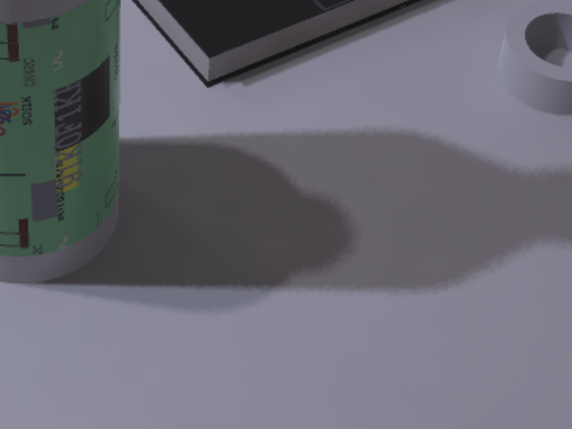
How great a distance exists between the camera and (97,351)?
565 millimetres

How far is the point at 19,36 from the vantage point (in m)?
0.493

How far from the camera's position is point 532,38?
675mm

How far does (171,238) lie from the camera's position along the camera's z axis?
0.600 m

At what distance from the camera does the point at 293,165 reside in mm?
628

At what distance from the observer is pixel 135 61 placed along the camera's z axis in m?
0.658

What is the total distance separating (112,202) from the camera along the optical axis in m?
0.585

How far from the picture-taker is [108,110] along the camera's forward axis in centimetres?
54.5

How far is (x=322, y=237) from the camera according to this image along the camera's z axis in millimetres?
606
